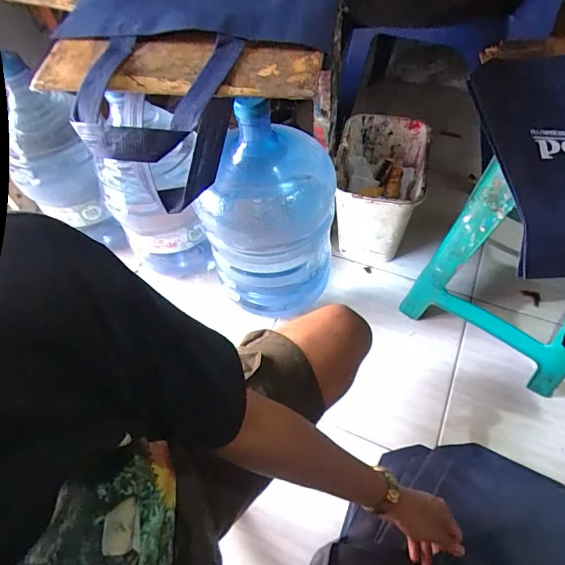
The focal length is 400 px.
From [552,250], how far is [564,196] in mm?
78

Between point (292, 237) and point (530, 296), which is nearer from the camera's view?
point (292, 237)

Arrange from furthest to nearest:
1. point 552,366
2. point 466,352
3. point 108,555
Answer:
point 466,352 → point 552,366 → point 108,555

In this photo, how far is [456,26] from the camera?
0.888m

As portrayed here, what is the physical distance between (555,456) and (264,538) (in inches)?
21.88

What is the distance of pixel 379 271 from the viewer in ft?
3.346

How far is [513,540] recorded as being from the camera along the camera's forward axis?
60.3 cm

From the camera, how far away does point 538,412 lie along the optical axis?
31.44 inches

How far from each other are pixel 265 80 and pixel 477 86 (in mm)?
465

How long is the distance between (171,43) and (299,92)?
0.529ft

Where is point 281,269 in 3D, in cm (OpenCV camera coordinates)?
(-0.2, -2.5, 77.2)

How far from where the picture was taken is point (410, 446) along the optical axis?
2.512ft

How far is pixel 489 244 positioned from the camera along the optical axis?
1037 millimetres

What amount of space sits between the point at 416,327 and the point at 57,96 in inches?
36.55

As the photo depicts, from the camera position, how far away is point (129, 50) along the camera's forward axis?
0.417m

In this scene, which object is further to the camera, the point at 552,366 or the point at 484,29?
the point at 484,29

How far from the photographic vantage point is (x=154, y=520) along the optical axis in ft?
1.290

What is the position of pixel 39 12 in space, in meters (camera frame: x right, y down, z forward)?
(-0.502, -0.558, 0.835)

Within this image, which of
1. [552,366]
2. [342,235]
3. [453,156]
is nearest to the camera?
[552,366]

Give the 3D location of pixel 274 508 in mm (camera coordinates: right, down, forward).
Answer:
(-14, 415, 742)

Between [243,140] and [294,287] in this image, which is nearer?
[243,140]

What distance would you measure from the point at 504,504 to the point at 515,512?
1.7cm

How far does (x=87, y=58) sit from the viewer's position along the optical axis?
16.43 inches
